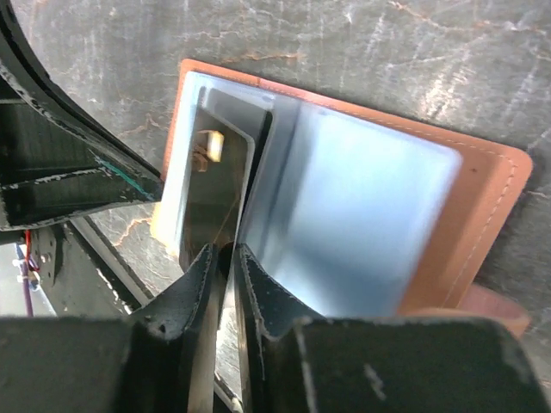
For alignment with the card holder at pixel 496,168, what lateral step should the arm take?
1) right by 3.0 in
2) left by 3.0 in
1
